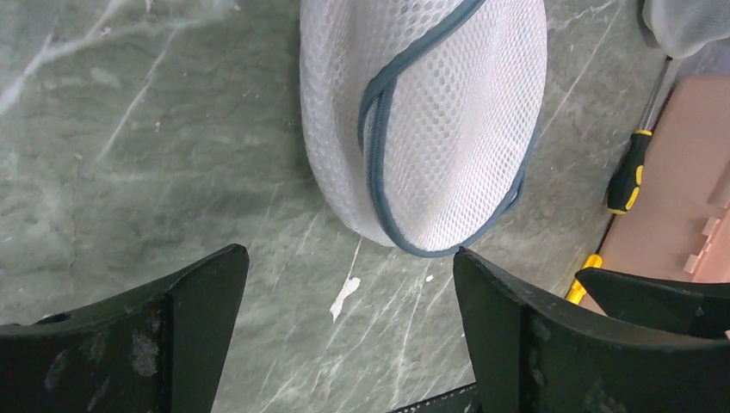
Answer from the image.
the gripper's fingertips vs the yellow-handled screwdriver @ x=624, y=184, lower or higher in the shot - Lower
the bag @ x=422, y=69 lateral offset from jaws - Right 2.8 centimeters
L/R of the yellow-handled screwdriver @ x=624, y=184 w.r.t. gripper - Right
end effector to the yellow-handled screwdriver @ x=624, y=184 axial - 22.8 centimeters
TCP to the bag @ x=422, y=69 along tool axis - 5.0 centimeters
